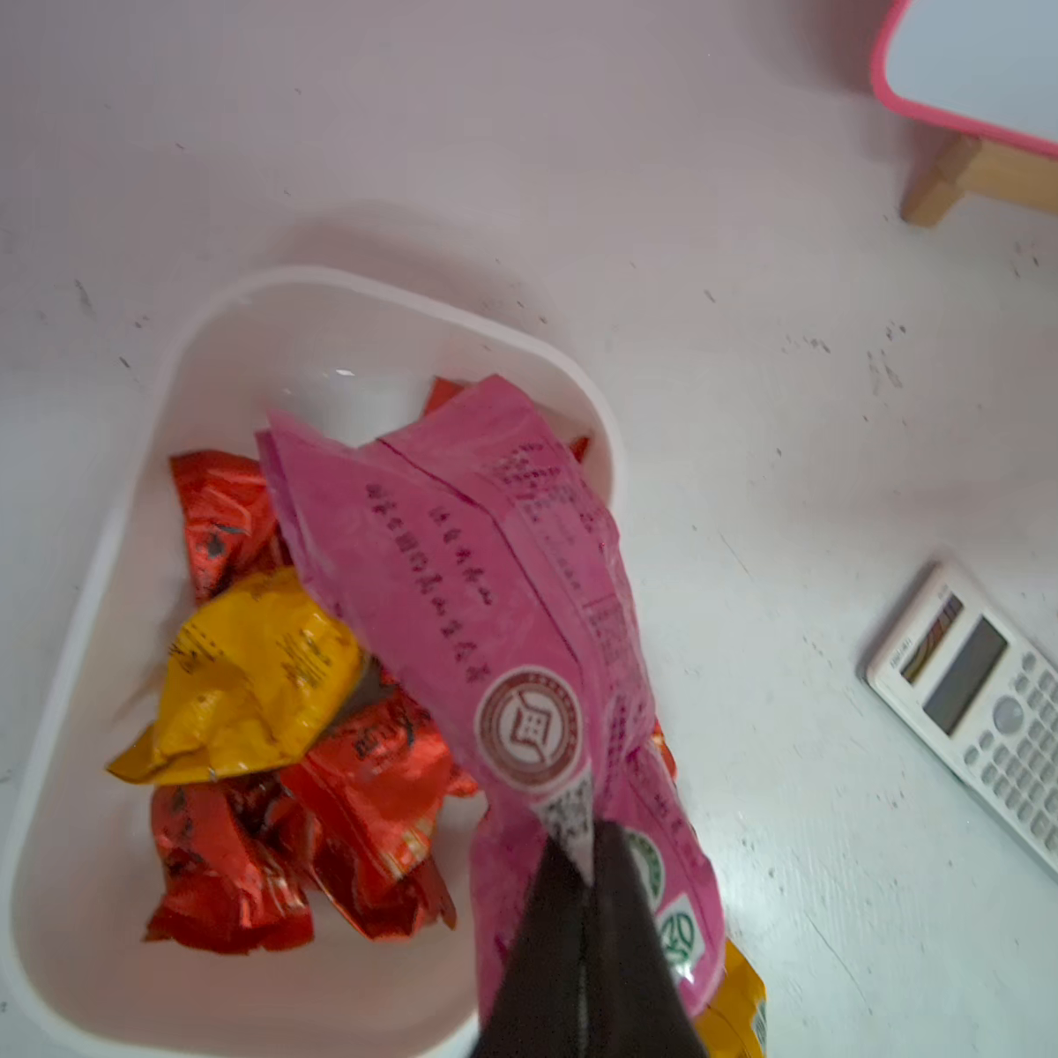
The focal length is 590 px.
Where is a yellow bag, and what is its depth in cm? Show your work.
Pixel: (252, 687)
Endpoints: (180, 629), (299, 758)
Apparent span = √((299 − 180)² + (758 − 629)²) = 176 px
Real span ≈ 6.2 cm
Depth = focal length × real span / apparent span = 590 × 6.2 / 176 = 20.8 cm
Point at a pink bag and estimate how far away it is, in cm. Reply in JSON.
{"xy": [492, 597], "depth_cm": 8.4}
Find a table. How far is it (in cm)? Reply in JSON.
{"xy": [783, 412], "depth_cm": 30.8}
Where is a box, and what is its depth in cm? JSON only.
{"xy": [97, 597], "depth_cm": 18.2}
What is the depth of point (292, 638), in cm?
19.6
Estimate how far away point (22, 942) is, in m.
0.177
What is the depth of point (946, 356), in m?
0.330
